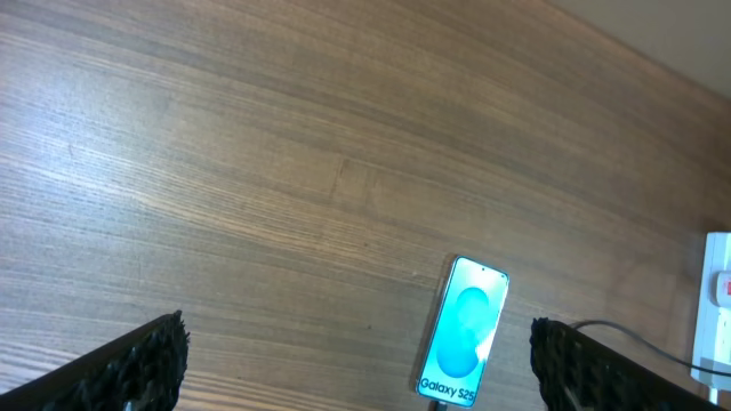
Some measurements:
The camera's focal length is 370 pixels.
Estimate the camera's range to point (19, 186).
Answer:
11.4 in
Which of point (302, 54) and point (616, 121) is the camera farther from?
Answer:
point (616, 121)
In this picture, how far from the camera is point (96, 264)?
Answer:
11.8 in
